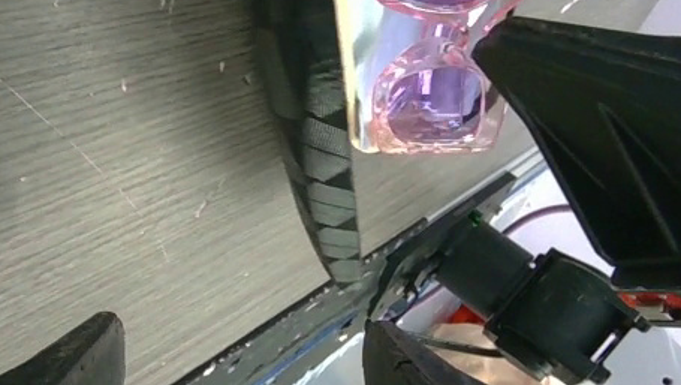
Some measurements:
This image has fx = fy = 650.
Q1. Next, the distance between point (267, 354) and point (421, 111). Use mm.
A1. 217 mm

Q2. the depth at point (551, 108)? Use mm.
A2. 197 mm

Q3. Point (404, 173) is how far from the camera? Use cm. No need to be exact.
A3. 38 cm

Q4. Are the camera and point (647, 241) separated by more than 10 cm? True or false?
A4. True

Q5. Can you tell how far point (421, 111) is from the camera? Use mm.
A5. 223 mm

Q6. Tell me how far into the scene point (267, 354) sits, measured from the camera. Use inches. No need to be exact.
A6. 15 in

